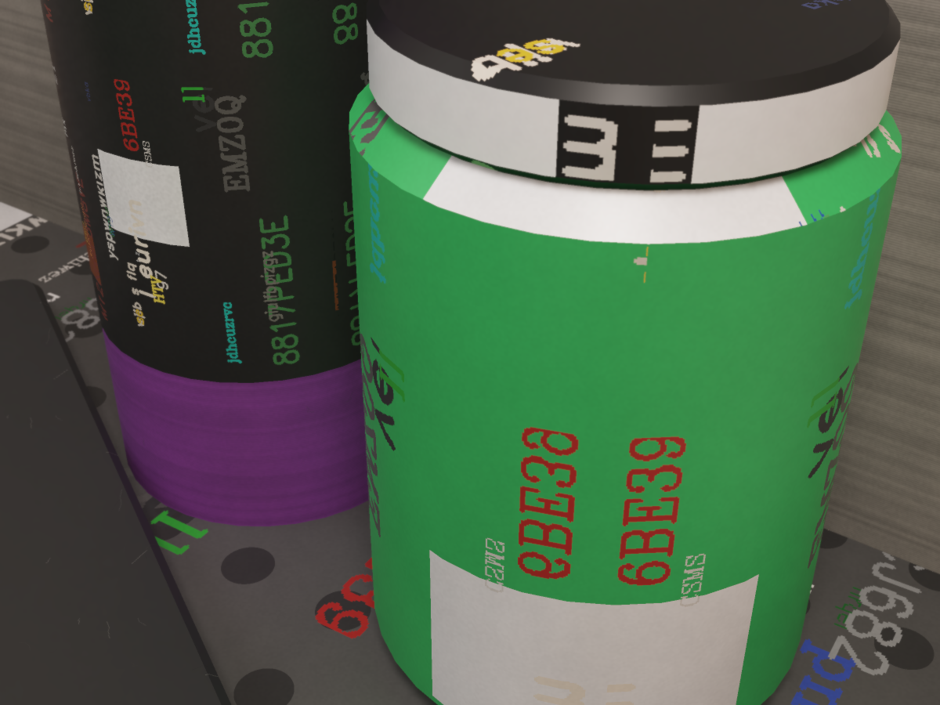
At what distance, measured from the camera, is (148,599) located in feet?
0.815

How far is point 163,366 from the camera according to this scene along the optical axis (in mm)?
265

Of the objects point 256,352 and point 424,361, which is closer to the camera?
point 424,361

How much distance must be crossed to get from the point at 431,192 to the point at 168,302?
9.7 cm

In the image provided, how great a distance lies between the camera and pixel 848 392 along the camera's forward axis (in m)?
0.208

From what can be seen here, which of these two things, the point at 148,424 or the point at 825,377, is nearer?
the point at 825,377

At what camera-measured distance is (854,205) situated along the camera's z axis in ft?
0.578

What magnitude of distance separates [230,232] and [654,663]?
0.373 ft

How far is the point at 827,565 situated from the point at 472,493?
0.111 meters

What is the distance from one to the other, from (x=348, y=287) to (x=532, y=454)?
0.083m

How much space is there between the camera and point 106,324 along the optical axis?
27.4 cm

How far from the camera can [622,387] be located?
17.9cm

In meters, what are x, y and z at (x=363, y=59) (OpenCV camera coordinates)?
(-0.020, -0.056, 0.237)

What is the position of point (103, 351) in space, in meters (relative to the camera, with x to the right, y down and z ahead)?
(-0.102, 0.000, 0.346)

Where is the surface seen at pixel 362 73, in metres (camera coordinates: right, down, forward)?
(-0.021, -0.053, 0.238)

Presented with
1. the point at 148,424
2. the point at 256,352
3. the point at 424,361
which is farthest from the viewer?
the point at 148,424

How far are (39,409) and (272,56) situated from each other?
0.123m

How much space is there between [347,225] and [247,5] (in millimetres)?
50

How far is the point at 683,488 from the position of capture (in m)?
0.191

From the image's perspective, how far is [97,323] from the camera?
35.8 cm

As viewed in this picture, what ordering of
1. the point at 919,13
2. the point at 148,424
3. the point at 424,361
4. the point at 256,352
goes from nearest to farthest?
the point at 424,361
the point at 919,13
the point at 256,352
the point at 148,424

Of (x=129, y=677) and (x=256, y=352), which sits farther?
(x=256, y=352)

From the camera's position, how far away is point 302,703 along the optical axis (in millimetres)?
242
